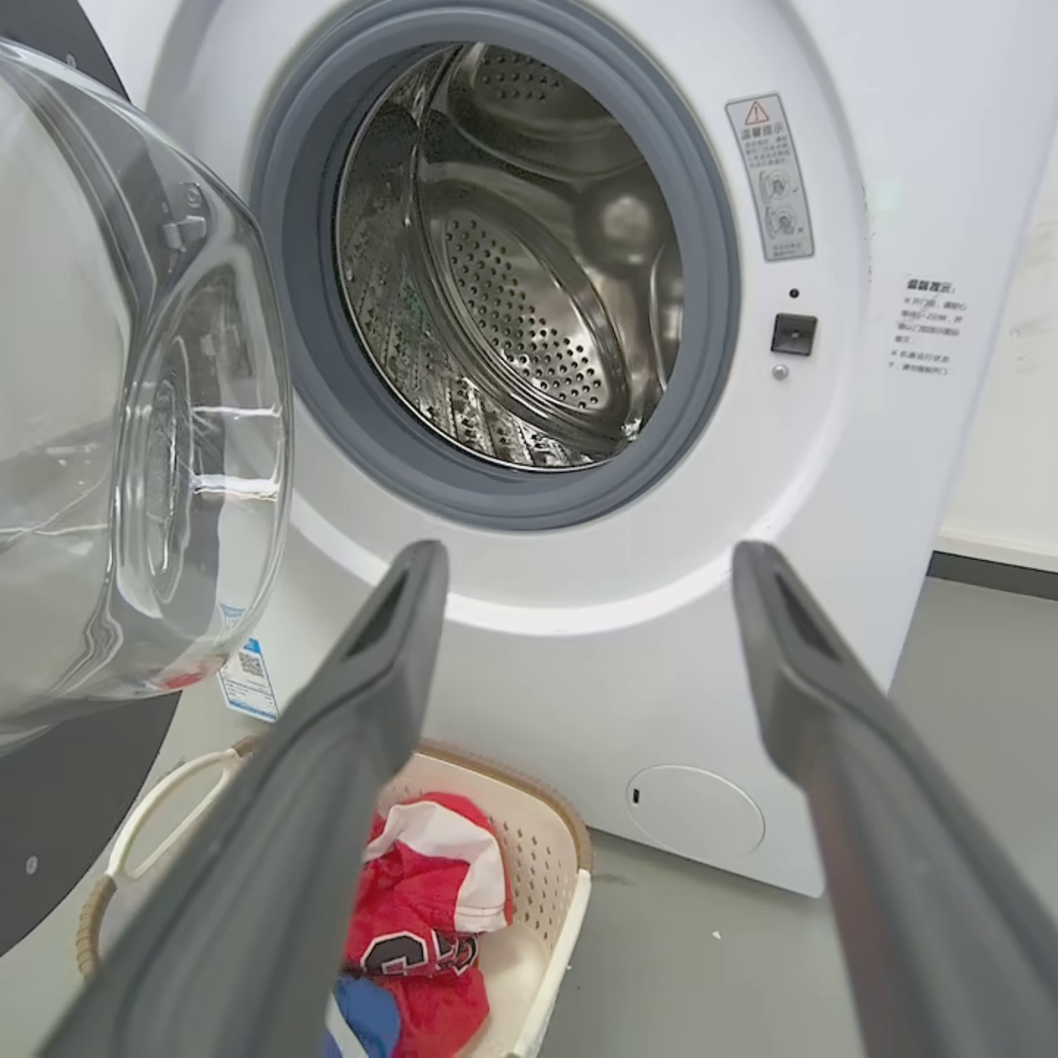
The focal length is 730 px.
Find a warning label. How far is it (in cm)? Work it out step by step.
Location: (754, 115)
Endpoints: (753, 97), (794, 257)
Span in pixels = √((794 - 753)² + (257 - 97)²) = 165 px
Actual span ≈ 8.0 cm
Depth = focal length × actual span / span in pixels = 730 × 8.0 / 165 = 35.4 cm
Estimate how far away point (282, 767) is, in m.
0.072
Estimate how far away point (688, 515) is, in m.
0.477
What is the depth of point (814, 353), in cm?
40.1
